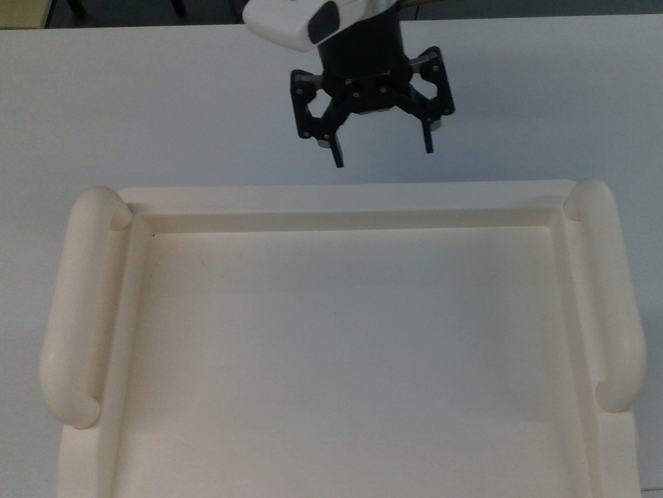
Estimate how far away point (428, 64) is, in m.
0.55
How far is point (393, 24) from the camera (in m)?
0.50
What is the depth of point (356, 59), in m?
0.51
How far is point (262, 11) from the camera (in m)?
0.45
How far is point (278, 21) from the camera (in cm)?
44.2
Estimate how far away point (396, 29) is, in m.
0.51
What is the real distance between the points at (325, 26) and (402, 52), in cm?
9.7
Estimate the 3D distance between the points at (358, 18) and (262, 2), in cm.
7.5
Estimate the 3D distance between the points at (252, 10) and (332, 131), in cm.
15.2
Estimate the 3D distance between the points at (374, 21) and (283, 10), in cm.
7.9
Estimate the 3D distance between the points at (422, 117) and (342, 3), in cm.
15.7
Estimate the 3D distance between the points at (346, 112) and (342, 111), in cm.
0.3
